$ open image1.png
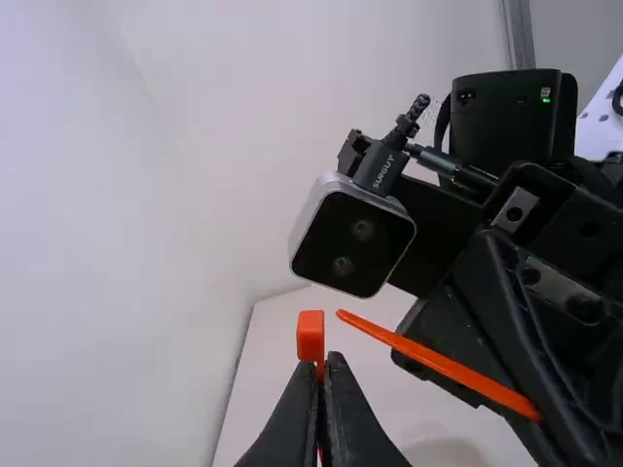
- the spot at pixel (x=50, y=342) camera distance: 431 millimetres
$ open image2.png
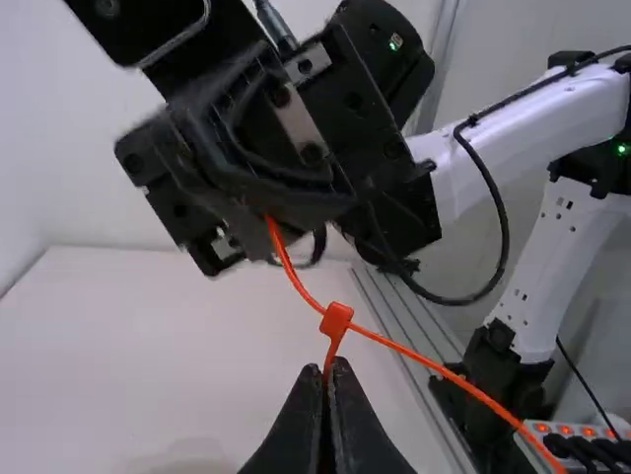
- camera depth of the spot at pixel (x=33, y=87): 717 millimetres
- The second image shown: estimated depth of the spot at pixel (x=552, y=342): 428 millimetres
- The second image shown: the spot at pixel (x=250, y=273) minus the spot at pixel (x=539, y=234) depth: 471 millimetres
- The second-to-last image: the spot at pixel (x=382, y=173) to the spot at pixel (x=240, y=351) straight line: 839 millimetres
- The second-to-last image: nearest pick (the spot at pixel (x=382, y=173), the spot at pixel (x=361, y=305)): the spot at pixel (x=382, y=173)
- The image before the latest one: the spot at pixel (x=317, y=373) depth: 87 millimetres
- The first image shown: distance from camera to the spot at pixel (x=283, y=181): 945 millimetres
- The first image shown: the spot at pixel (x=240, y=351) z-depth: 902 millimetres
